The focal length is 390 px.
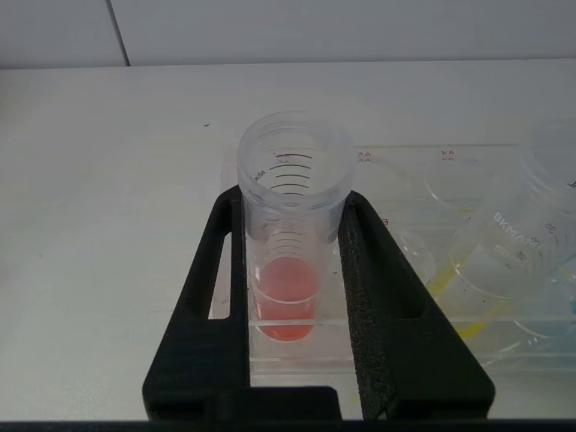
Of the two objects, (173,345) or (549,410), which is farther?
(549,410)

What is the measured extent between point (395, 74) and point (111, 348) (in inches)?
11.71

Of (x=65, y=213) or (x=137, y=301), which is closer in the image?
(x=137, y=301)

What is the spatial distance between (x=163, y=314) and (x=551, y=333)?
0.657 feet

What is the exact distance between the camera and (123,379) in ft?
0.601

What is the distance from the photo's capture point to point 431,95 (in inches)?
12.58

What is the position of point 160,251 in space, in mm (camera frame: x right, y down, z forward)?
(-76, 21, 225)

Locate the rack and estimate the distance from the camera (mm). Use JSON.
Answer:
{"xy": [509, 354], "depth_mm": 200}

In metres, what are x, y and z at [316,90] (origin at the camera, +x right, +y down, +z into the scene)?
(0.023, -0.102, 0.317)

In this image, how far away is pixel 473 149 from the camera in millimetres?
283

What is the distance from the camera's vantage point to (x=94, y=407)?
175 mm

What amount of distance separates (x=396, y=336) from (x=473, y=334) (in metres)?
0.148

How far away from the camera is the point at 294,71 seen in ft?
1.090

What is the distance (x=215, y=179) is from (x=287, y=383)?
137 millimetres

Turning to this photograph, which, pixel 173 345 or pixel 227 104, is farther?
pixel 227 104

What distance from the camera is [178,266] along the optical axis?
220mm

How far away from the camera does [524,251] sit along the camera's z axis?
123 mm

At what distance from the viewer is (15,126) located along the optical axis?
282 mm

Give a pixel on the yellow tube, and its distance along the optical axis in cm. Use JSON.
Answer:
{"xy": [485, 263], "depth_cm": 13.5}
